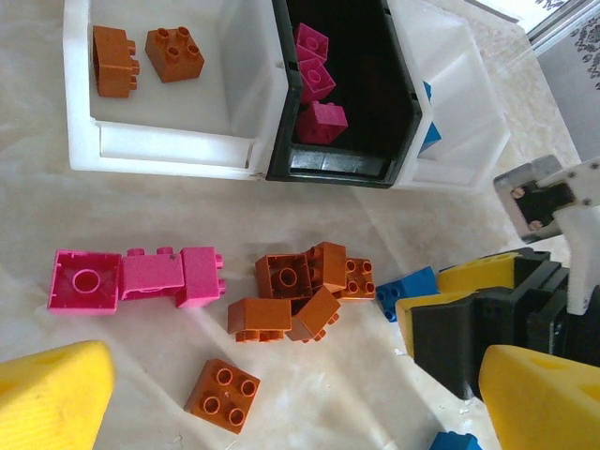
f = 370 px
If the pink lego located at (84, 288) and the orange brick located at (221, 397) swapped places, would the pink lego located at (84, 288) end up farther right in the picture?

Yes.

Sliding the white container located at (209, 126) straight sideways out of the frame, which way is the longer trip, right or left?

Right.

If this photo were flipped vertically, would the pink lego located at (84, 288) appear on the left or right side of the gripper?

Left.

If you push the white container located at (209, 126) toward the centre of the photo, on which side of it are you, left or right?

Left.

